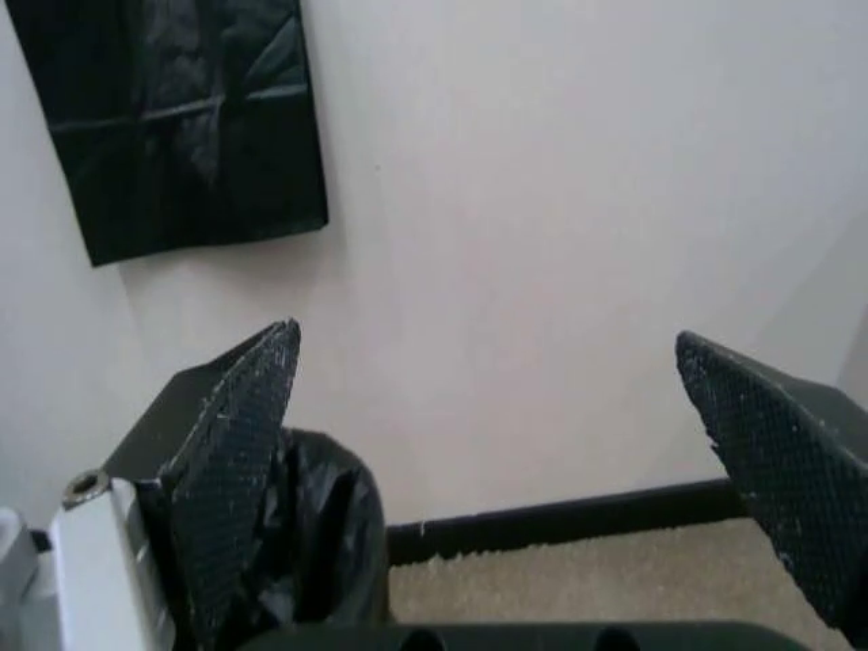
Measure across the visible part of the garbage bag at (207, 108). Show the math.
Actual size ≈ 29.3 cm
Edge pixels: (50, 133), (310, 92)
Size in the image = sqrt((310 - 50)^2 + (133 - 92)^2) = 263 px
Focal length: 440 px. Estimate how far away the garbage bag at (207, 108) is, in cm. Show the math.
Distance from the camera = focal length * actual size / size in the image = 440 * 29.3 / 263 = 49.0 cm
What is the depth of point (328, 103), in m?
0.511
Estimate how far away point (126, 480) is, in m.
0.065
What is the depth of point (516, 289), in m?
0.565
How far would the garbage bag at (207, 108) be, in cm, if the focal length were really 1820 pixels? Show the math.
Distance from the camera = focal length * actual size / size in the image = 1820 * 29.3 / 263 = 202.8 cm
